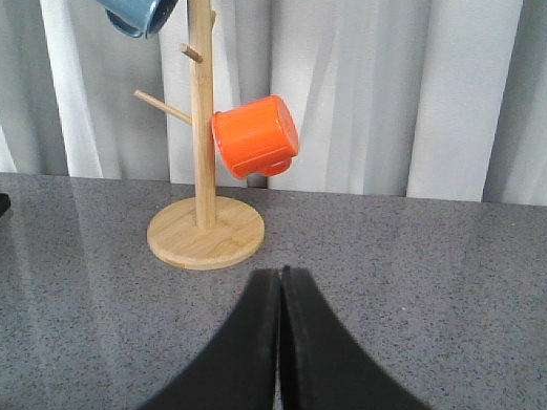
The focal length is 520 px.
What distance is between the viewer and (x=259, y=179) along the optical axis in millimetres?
696

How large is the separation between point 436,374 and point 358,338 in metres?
0.07

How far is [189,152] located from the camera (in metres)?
0.68

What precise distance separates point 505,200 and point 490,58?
208 millimetres

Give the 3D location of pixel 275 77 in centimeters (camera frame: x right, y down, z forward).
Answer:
(0.3, -15.4, 61.5)

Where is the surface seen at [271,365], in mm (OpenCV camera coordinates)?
(0, 25, 83)

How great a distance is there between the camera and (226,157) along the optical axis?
501 millimetres

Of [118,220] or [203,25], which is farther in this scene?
[118,220]

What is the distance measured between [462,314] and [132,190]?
0.42 m

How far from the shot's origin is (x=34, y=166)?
0.72 m

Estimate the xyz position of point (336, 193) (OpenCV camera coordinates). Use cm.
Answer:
(8.4, -1.5, 68.4)

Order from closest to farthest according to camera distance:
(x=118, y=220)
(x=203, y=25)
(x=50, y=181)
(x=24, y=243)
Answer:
(x=203, y=25)
(x=24, y=243)
(x=118, y=220)
(x=50, y=181)

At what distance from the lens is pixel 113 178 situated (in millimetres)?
706

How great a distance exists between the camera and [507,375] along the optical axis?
0.44m

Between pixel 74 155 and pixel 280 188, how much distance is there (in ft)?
0.91

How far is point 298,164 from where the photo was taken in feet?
2.19

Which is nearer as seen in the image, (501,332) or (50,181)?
(501,332)

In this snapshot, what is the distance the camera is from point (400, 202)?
0.67 meters

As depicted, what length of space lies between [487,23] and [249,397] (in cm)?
57.0

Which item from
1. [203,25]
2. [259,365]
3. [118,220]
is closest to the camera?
[259,365]

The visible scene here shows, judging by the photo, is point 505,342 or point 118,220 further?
point 118,220

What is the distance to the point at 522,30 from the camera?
56.9cm

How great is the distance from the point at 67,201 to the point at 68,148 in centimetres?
8.2
